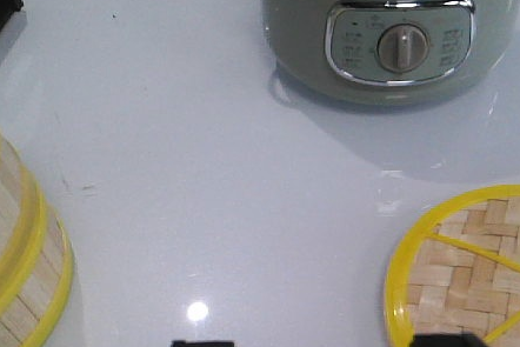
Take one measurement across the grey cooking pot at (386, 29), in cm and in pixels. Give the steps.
Actual span ≈ 22.4 cm
Edge pixels: (265, 29), (512, 29)
Span in pixels = 512 - 265 = 247 px
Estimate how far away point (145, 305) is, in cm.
42.5
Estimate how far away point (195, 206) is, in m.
0.485
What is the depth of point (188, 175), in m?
0.507
